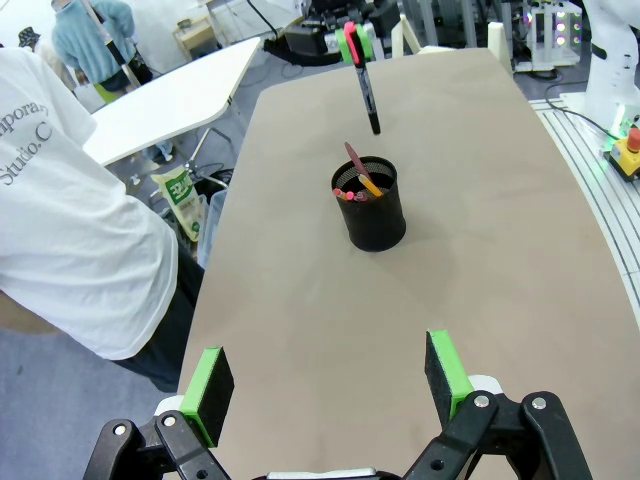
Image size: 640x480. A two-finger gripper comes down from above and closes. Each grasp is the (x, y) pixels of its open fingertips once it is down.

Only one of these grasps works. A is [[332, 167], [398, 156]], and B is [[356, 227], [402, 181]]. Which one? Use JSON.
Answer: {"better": "B", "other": "off_balance"}

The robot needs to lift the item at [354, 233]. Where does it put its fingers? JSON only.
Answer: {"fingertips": [[335, 212], [376, 176]]}

